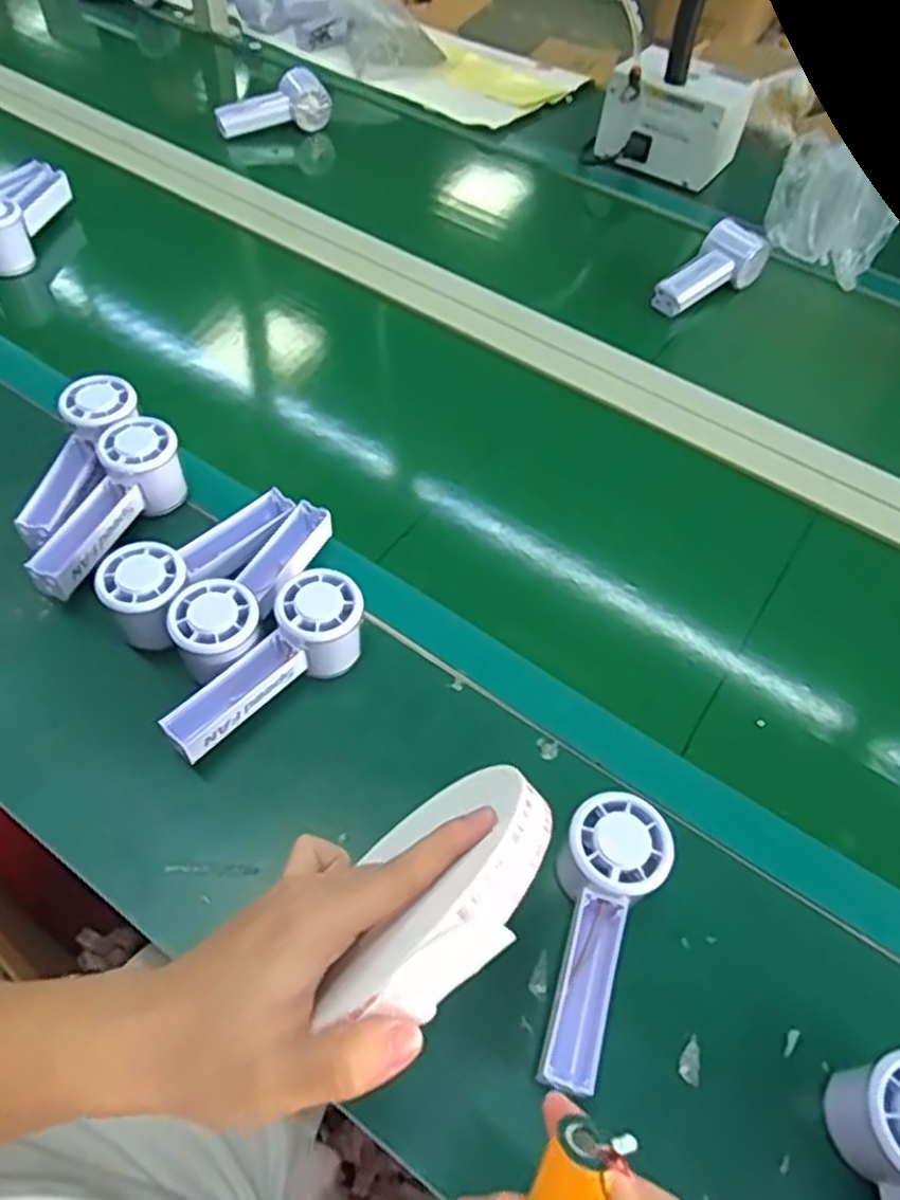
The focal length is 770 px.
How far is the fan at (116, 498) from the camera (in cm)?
58.6
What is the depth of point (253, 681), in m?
0.486
